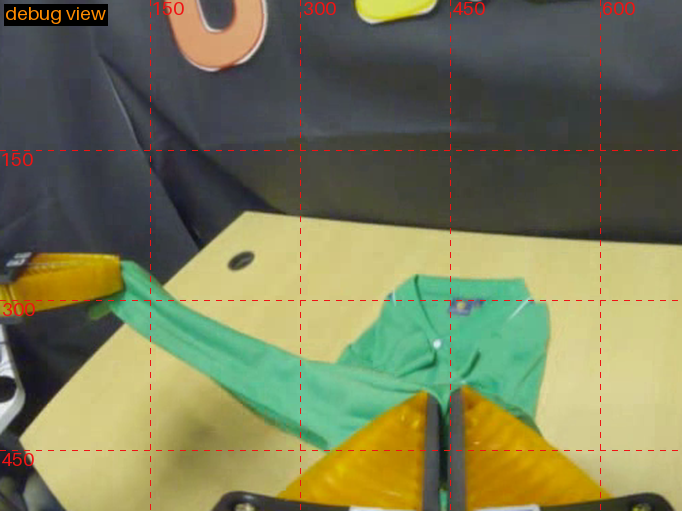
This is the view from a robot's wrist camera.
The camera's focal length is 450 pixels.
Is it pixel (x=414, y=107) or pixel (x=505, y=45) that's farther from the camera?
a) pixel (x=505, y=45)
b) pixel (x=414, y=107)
b
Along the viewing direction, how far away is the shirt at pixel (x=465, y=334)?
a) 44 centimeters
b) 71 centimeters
a
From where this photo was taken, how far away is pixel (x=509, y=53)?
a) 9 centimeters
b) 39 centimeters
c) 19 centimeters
b
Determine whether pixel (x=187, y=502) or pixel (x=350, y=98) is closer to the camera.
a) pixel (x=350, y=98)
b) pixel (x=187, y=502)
b
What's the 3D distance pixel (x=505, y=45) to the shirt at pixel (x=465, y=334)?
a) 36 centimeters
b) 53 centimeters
a
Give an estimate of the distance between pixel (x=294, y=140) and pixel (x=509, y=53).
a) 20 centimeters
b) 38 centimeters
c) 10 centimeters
b
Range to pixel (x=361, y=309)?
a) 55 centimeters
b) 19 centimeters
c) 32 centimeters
a
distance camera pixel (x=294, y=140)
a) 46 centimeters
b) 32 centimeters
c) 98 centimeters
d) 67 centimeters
d
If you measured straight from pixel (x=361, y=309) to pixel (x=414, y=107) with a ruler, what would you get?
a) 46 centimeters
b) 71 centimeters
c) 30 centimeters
c
